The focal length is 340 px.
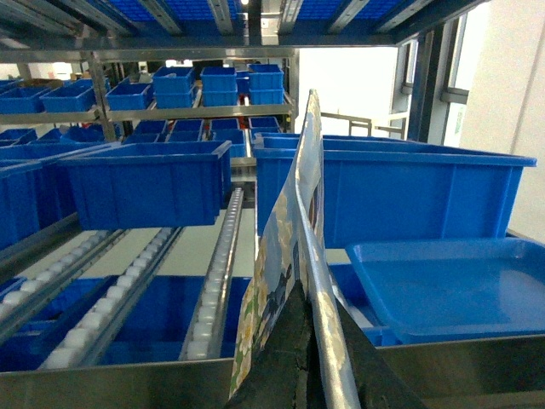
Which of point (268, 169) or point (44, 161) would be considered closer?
point (268, 169)

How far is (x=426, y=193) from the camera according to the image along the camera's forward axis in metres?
0.539

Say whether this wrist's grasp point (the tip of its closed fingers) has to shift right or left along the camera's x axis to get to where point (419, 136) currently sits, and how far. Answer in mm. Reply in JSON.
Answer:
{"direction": "right", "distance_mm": 403}

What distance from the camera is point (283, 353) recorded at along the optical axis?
0.068 meters

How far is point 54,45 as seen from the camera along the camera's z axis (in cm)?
93.0

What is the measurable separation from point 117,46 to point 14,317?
77.4 cm

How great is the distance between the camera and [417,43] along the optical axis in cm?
95.9

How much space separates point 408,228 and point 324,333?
520 mm

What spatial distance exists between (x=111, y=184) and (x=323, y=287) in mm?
739

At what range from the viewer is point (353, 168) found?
20.22 inches

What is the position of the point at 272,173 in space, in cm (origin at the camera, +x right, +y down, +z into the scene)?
(-1.3, -5.9, 51.5)

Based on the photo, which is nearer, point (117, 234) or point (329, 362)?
point (329, 362)

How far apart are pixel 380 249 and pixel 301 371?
0.501m

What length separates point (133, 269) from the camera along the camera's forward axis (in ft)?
1.856

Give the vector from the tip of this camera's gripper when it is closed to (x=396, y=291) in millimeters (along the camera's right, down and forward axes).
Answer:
(144, 83, 348)

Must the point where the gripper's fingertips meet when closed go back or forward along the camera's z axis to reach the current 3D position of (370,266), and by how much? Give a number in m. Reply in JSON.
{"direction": "forward", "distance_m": 0.420}

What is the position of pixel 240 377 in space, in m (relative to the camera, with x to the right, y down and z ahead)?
(-0.019, 0.079, 0.161)

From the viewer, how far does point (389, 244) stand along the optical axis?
54.3 cm

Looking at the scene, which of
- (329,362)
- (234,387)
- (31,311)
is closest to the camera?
(329,362)

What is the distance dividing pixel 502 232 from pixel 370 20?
0.703 meters

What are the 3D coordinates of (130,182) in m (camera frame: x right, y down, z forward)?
(-0.320, -0.063, 0.720)

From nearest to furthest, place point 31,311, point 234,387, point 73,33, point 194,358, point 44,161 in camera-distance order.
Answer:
1. point 234,387
2. point 194,358
3. point 31,311
4. point 44,161
5. point 73,33

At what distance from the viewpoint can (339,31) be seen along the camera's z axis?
3.120 ft

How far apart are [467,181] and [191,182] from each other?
0.528 meters

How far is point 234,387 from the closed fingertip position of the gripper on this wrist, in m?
0.103

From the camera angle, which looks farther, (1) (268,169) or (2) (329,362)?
(1) (268,169)

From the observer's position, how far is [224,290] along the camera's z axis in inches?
19.73
